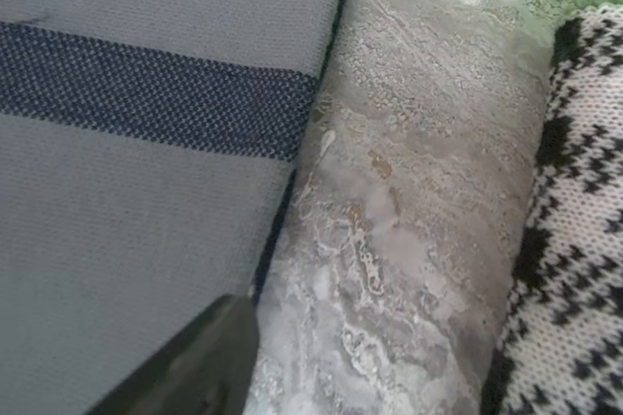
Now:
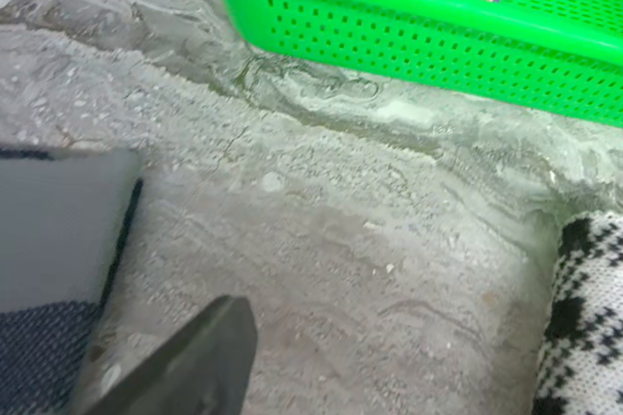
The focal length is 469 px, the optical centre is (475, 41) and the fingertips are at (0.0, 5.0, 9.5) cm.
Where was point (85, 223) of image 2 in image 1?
[306, 0]
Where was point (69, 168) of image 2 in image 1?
out of view
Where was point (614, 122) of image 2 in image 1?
out of view
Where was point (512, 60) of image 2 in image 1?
out of view
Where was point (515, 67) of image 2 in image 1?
out of view
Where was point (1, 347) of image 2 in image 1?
[247, 95]
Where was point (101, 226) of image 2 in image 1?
[319, 6]
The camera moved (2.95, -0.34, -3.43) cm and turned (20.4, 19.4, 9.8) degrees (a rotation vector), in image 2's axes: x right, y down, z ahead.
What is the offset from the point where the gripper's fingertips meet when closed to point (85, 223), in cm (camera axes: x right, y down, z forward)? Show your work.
Same point in image 1: (306, 0)
Lens distortion: small, but non-square pixels can throw off triangulation
Depth by eye ≈ 17.6 cm
Right of the camera ≈ -14.7 cm
Down from the camera ≈ 6.4 cm
Offset = (right, down, depth) − fingertips = (-14.7, 6.4, 17.6) − (0.0, 5.0, 9.5) = (-14.7, 1.4, 8.1) cm
If I closed now, would that point be between the fingertips? no
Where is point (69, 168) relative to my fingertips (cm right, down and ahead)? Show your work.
Same point in image 1: out of view, so can't triangulate
Depth by eye ≈ 18.7 cm
Right of the camera ≈ -16.2 cm
Down from the camera ≈ 4.8 cm
Offset = (right, down, depth) − fingertips = (-16.2, 4.8, 18.7) − (0.0, 5.0, 9.5) = (-16.2, -0.2, 9.2) cm
If I closed now, would that point be between the fingertips? no
